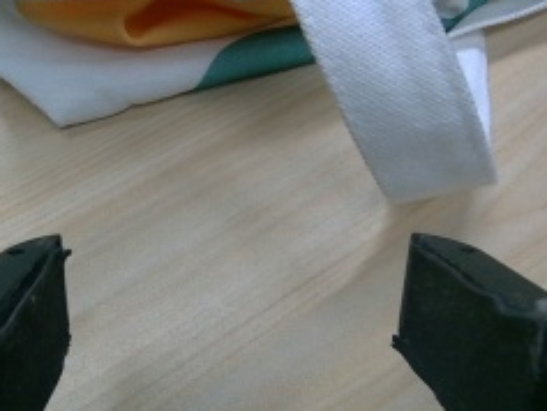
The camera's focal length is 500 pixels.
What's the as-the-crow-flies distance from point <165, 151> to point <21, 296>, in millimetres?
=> Approximately 97 mm.
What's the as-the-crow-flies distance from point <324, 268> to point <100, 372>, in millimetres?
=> Approximately 69 mm.
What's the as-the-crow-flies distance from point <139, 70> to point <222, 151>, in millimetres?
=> Approximately 39 mm.
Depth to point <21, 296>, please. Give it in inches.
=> About 2.8 in from the camera.
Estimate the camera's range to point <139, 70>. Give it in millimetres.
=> About 165 mm.
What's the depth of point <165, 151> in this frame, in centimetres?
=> Around 16.3 cm.
